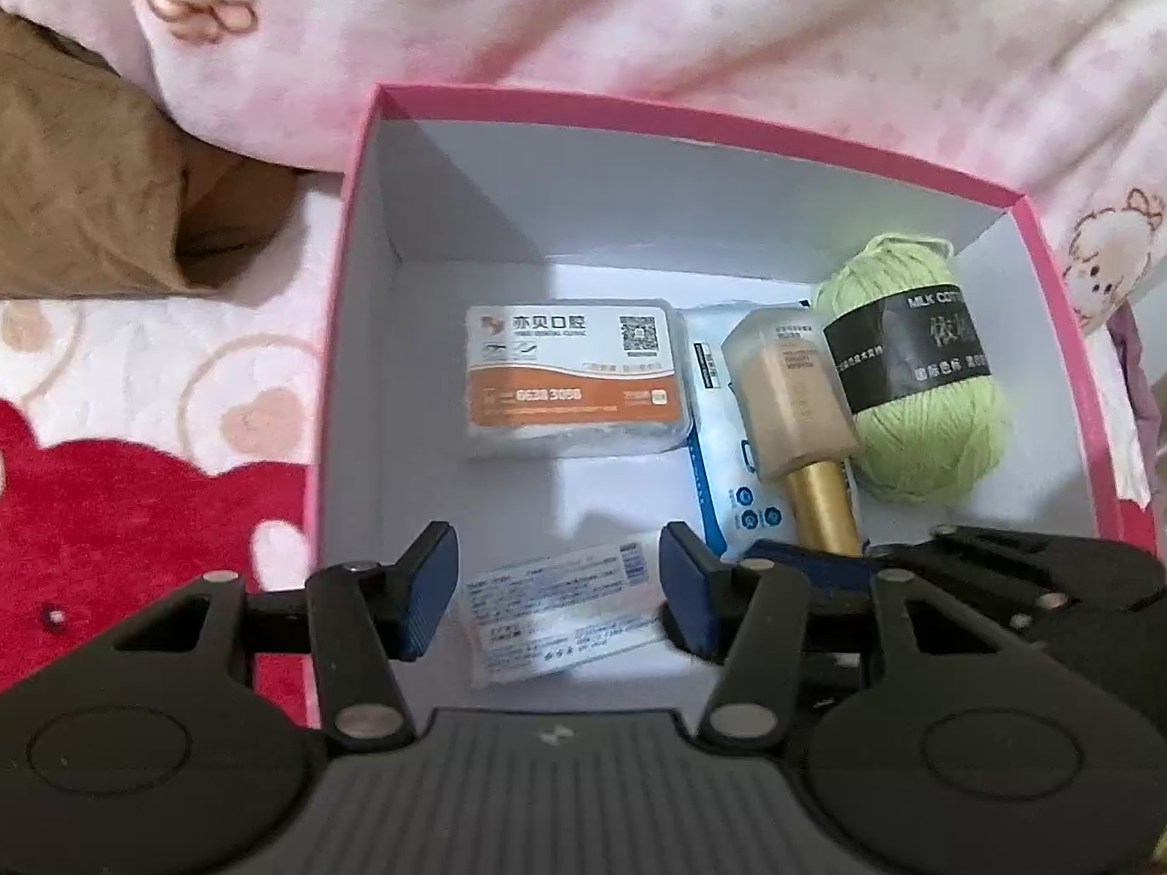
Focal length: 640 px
[request] Which of the orange-labelled pack or the tissue packet at (x=557, y=620) would a wiper moving downward from the image's top border reach sooner?
(A) the orange-labelled pack
(B) the tissue packet
[reply] A
[request] Reading the photo row by row from the bottom, which of the orange-labelled pack or the tissue packet at (x=557, y=620) would you reach first?
(A) the orange-labelled pack
(B) the tissue packet
[reply] B
